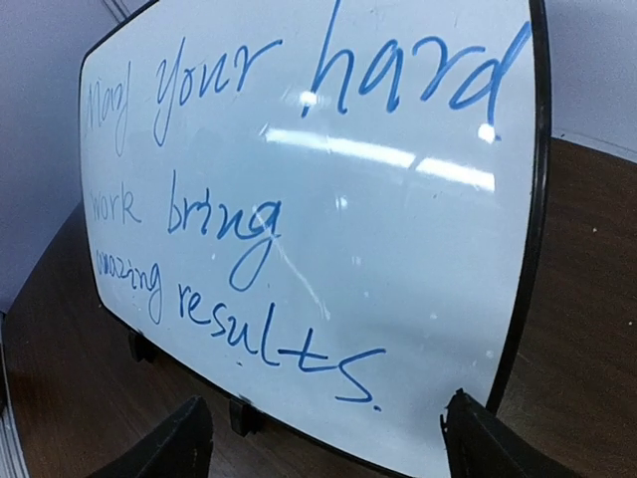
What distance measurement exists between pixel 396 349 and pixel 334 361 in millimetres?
38

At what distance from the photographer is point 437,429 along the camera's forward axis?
0.455 ft

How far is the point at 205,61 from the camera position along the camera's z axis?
18.0 cm

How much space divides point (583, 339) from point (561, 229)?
9.3cm

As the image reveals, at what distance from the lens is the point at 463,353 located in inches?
4.85

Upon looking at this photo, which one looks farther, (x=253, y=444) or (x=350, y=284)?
(x=253, y=444)

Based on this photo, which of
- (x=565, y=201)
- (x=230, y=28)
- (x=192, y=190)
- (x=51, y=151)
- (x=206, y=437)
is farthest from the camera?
(x=51, y=151)

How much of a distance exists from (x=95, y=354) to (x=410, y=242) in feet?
1.351

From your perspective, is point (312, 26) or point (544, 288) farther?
point (544, 288)

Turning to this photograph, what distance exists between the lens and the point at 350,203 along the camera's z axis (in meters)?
0.151

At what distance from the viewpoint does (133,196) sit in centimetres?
24.4

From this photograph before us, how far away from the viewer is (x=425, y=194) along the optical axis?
0.434ft

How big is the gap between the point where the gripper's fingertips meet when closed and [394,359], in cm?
6.4

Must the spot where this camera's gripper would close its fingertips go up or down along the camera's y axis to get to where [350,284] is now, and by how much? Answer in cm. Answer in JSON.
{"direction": "up", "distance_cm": 3.2}

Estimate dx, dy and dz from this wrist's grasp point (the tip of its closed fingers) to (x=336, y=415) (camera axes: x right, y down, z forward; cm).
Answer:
(0.6, 4.6, 8.0)

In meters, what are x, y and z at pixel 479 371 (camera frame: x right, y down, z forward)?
(0.063, 0.055, 0.120)

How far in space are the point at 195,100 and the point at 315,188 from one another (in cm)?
10.3

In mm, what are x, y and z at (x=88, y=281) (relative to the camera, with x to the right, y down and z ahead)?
(-365, 69, 434)

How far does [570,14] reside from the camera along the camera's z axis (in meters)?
0.190

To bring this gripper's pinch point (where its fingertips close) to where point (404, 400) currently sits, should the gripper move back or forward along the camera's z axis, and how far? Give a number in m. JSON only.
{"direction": "forward", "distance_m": 0.056}

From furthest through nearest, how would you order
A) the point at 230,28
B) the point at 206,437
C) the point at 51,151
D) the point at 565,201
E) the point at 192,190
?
the point at 51,151
the point at 565,201
the point at 192,190
the point at 230,28
the point at 206,437

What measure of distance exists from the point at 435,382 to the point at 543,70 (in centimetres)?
13.6

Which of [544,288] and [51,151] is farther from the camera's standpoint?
[51,151]

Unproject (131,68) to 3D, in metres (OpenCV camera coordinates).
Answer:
(-0.153, -0.135, 0.217)

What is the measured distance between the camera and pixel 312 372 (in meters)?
0.178

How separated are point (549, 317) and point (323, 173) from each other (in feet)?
0.614

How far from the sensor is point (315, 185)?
160mm
